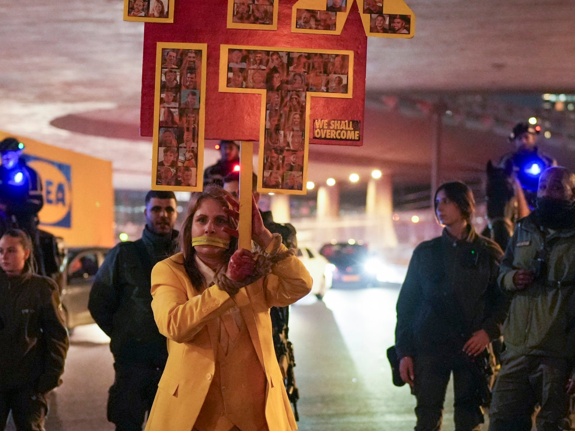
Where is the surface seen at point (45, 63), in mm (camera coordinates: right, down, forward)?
(-6030, -3786, 25442)

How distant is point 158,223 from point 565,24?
672 inches

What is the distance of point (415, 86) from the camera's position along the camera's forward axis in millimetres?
30115

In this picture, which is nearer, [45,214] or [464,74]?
[45,214]

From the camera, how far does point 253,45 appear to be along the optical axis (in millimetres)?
4337

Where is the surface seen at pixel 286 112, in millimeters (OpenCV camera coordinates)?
(-6, -429, 4333)

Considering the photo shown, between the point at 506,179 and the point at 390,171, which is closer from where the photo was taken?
the point at 506,179

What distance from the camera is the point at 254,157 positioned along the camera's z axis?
478 centimetres

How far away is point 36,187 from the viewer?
10.3 metres

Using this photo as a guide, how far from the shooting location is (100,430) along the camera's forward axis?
9.16 metres

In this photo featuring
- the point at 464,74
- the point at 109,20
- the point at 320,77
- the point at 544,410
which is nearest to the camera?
the point at 320,77

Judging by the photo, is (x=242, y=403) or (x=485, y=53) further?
(x=485, y=53)

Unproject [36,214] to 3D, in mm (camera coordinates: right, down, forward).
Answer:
(-2578, -13, 10450)

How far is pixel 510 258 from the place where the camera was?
5.94 meters

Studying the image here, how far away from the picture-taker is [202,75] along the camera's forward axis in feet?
14.1

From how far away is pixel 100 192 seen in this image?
93.1 feet

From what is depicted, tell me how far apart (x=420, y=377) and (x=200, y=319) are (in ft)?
9.00

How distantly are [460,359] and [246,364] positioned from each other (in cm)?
254

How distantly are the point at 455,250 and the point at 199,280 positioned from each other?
8.51 ft

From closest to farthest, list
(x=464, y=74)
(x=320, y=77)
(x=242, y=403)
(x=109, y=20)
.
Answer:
(x=242, y=403)
(x=320, y=77)
(x=109, y=20)
(x=464, y=74)

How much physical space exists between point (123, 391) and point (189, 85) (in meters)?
2.35

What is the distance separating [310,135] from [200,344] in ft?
3.69

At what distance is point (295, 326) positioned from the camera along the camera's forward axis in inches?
789
